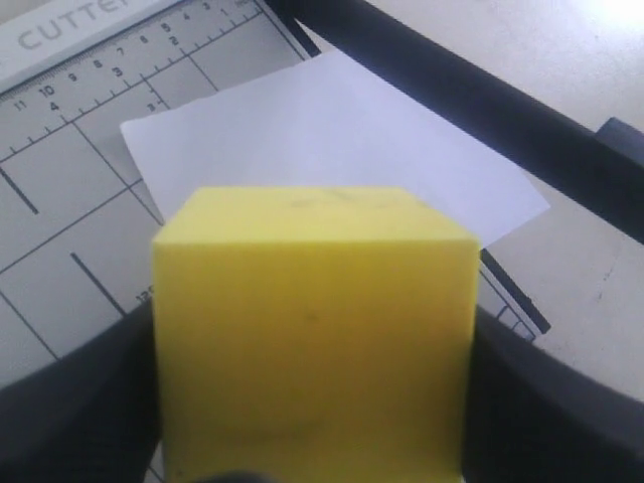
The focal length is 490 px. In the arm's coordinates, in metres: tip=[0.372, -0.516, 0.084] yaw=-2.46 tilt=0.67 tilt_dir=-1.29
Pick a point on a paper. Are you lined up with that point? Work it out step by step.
Paper: at (318, 123)
Going straight down, the gripper lands at: (326, 351)
Offset right in the picture ≈ 0.016 m
Offset up in the picture ≈ 0.091 m
Picture right, in the arm's axes = (cos(yaw), sin(yaw)) = (cos(-2.46), sin(-2.46)) = (-0.777, -0.630)
Picture up, in the arm's axes = (-sin(yaw), cos(yaw)) = (0.630, -0.777)
Move = offset right × picture right + offset up × picture up = 0.016 × (-0.777, -0.630) + 0.091 × (0.630, -0.777) = (0.045, -0.081) m
New position = tip + move = (0.372, -0.516) + (0.045, -0.081) = (0.417, -0.597) m
Distance to move = √(0.045² + (-0.081)²) = 0.093 m
Lined up (within 0.02 m)? 0.093 ≥ 0.02, so no
